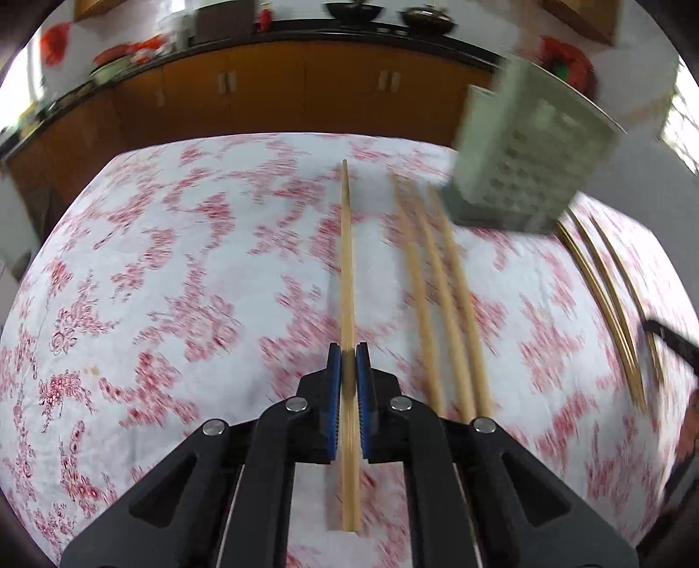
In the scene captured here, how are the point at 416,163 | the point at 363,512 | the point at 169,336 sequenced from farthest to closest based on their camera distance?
1. the point at 416,163
2. the point at 169,336
3. the point at 363,512

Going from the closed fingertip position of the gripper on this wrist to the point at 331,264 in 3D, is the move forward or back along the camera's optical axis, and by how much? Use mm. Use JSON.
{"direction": "forward", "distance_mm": 35}

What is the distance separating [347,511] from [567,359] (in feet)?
0.548

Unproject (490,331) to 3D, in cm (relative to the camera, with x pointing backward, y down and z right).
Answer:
(-14.6, 2.9, 8.6)

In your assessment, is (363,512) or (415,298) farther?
(415,298)

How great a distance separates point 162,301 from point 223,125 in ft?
4.522

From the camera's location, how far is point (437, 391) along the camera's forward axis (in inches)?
4.80

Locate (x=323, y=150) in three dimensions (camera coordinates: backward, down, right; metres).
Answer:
(-0.248, -0.135, -0.026)

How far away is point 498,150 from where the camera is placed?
146 mm

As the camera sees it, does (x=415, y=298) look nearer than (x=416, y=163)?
Yes

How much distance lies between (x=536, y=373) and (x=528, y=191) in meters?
0.140

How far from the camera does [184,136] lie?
1.110 metres

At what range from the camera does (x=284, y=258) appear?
16.5 cm

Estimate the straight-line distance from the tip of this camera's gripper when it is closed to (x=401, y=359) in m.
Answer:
0.027

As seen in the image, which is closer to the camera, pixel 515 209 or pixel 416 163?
pixel 515 209

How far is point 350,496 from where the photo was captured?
0.087 m

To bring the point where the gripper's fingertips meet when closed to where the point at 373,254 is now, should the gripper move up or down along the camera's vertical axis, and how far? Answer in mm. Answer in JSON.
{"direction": "up", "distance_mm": 53}

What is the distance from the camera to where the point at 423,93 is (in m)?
1.020

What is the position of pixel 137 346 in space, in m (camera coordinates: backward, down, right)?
(-0.116, 0.036, -0.121)

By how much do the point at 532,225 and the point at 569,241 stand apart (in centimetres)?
6.3

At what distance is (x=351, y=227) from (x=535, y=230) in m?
0.178

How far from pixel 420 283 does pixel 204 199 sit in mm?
183

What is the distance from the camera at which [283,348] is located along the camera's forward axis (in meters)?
0.130

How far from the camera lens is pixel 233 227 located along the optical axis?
178 mm

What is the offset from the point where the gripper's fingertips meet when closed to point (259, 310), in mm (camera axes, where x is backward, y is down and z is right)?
(-11, -20, -48)

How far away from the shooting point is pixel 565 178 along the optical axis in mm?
157

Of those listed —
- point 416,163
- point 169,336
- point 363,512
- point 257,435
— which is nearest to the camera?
point 257,435
